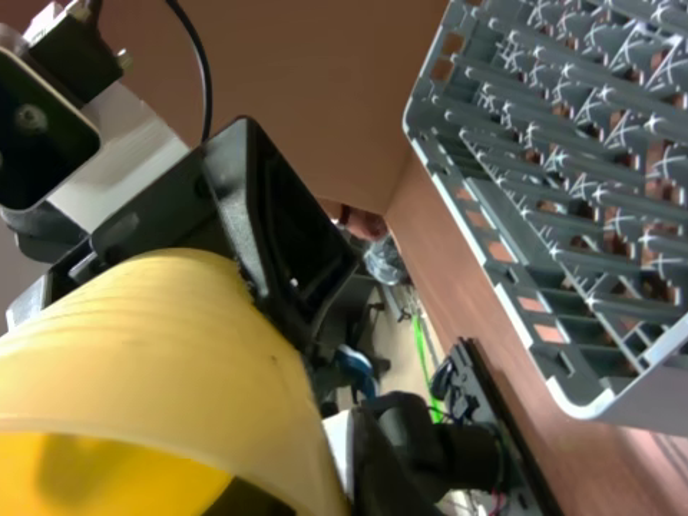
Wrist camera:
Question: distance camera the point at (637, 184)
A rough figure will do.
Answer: 15 in or so.

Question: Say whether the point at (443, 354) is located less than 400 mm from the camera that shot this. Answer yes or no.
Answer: No.

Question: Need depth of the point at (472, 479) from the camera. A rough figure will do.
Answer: Approximately 17 in.

